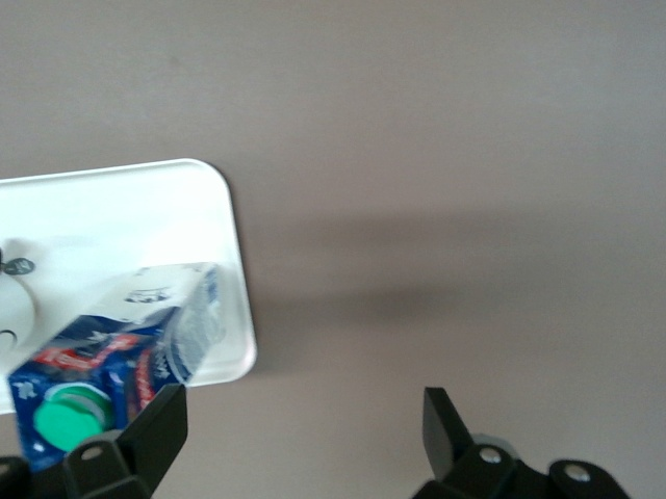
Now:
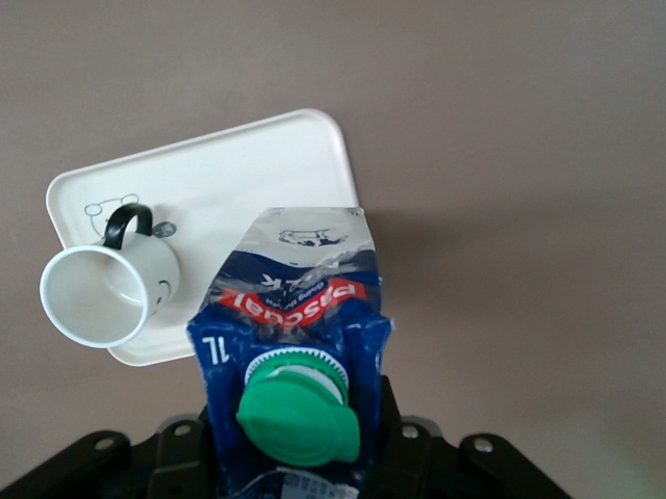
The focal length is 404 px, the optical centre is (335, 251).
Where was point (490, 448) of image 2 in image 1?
on the gripper
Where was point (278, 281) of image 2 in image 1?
moved
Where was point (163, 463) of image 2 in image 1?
on the gripper
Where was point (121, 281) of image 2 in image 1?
out of view
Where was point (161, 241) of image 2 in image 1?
[15, 280]
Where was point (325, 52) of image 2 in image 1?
[217, 101]
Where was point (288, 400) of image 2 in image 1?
moved
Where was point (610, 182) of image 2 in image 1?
[492, 265]
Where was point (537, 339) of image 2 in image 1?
[414, 408]
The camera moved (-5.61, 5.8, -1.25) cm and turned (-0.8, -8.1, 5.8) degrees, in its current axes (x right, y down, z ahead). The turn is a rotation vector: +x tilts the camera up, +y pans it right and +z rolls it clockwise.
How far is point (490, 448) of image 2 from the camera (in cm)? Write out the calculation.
Same point in image 1: it moves with the camera, so can't triangulate
Depth by eye ≈ 10.5 cm
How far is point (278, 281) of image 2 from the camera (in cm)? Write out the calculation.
Same point in image 1: it moved, so can't triangulate
Depth by eye ≈ 14.7 cm
